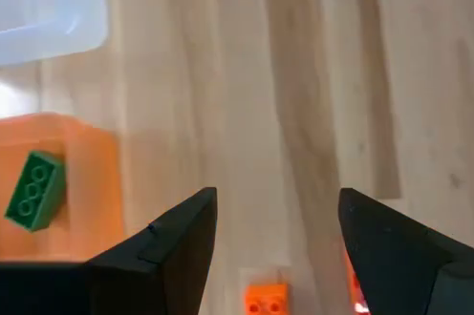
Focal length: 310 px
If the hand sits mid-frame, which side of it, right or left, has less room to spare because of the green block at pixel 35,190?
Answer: Left
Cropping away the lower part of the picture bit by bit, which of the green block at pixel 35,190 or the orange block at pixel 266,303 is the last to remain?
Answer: The green block
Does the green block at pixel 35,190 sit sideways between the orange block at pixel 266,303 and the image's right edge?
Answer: No
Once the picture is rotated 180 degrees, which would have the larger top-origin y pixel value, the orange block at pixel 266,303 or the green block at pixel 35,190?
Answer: The green block
